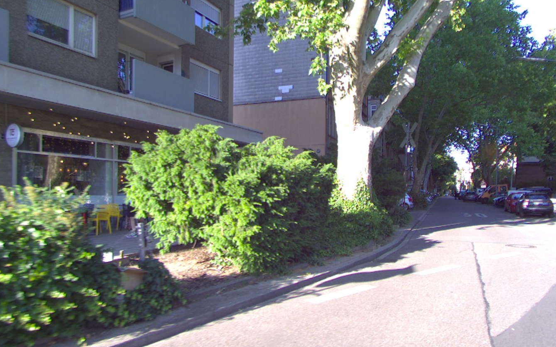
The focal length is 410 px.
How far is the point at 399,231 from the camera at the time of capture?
1375 centimetres

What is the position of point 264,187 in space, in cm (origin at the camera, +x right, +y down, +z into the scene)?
(-21, 21, 654)

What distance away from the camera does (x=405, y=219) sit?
17.8 m

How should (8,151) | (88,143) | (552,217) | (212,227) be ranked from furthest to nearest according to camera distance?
(552,217) > (88,143) > (8,151) > (212,227)

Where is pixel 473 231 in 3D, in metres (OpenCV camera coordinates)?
(6.98, 2.02, 14.94)

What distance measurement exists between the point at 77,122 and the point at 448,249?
11.1 m

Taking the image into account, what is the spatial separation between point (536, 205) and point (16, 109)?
27.0 metres

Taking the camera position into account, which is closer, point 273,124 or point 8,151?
point 8,151

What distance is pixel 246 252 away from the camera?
6183mm

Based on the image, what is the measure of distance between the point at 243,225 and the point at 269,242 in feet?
1.81

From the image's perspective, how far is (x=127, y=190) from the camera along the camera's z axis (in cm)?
737

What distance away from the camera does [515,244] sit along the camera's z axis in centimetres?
1145

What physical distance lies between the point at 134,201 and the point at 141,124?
7.10 m

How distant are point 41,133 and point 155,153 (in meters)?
6.45

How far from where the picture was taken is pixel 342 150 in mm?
12431

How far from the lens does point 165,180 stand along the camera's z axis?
6.53 metres

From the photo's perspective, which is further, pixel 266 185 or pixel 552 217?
pixel 552 217

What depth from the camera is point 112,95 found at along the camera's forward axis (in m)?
11.9

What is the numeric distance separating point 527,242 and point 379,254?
5.03 meters

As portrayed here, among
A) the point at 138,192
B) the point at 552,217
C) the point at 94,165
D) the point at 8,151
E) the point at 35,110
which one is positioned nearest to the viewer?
the point at 138,192

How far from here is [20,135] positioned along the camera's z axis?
11578mm

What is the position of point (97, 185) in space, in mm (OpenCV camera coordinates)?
(-6066, 406, 13668)

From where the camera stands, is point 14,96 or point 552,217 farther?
point 552,217
